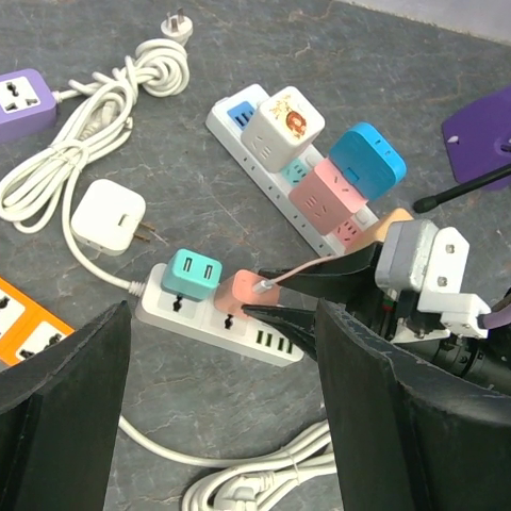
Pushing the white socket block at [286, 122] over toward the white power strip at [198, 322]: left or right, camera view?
left
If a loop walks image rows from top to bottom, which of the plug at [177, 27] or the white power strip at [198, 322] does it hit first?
the plug
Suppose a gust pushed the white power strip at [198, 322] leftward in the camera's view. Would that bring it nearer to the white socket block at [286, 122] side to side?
no
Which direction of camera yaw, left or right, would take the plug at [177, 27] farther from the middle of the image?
right
